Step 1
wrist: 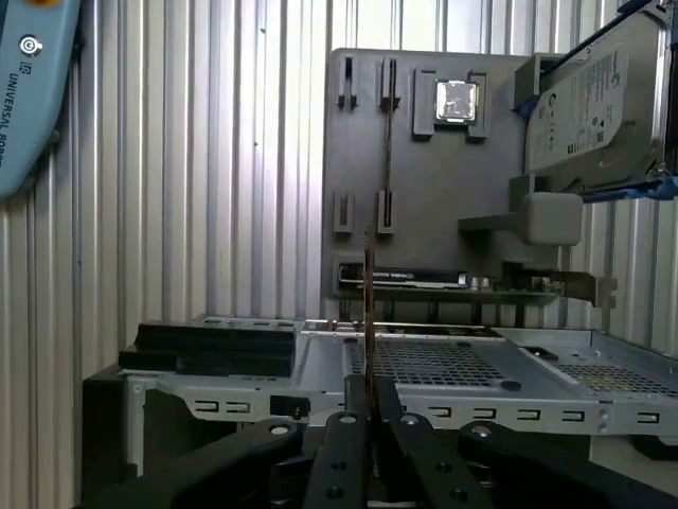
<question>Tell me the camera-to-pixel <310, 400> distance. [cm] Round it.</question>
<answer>20</answer>
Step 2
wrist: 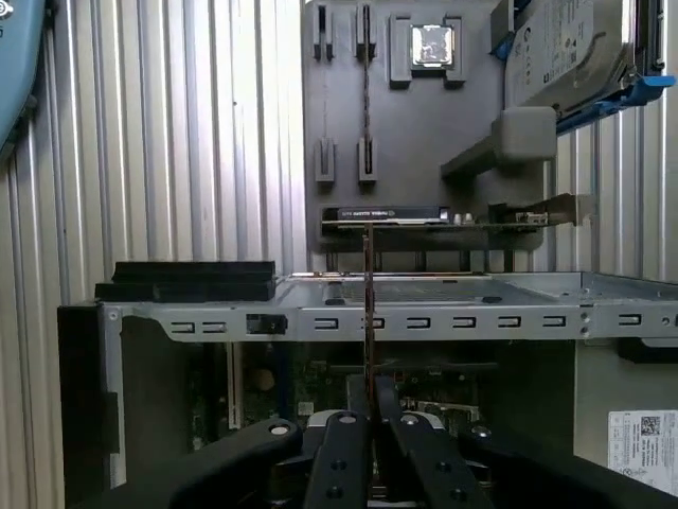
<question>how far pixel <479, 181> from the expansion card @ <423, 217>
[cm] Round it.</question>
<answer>10</answer>
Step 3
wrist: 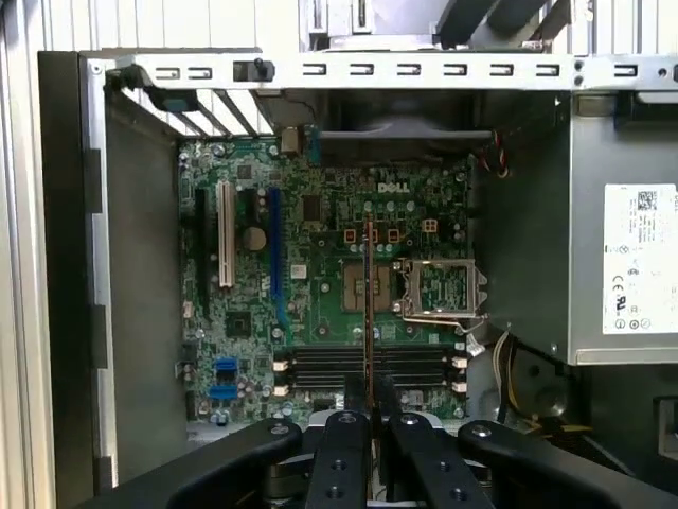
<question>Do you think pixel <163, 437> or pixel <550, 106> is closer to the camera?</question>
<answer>pixel <550, 106></answer>
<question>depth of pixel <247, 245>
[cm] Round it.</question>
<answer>35</answer>
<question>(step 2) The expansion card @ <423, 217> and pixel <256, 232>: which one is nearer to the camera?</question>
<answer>expansion card @ <423, 217></answer>
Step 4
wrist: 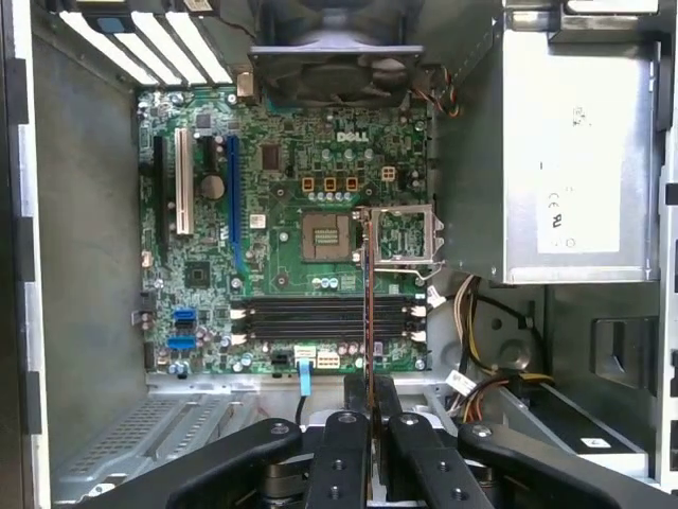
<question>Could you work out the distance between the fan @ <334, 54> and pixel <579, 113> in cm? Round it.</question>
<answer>13</answer>
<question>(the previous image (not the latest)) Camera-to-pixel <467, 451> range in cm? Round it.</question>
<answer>10</answer>
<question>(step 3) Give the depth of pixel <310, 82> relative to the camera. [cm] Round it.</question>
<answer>20</answer>
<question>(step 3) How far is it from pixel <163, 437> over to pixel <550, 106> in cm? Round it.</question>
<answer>35</answer>
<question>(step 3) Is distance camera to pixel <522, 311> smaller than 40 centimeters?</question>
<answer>Yes.</answer>
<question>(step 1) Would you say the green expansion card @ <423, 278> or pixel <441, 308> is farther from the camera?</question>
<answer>pixel <441, 308></answer>
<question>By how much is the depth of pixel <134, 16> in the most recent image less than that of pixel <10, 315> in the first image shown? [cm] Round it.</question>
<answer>13</answer>
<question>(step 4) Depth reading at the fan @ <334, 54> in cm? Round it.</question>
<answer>22</answer>
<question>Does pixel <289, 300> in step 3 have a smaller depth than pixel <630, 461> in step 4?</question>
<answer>No.</answer>
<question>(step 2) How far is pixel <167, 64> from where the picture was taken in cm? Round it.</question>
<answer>36</answer>
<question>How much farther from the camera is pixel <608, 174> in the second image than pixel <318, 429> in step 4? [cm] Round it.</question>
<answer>25</answer>
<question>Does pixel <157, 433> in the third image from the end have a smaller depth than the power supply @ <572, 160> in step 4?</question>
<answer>No.</answer>
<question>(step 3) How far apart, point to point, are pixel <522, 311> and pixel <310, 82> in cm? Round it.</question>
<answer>19</answer>
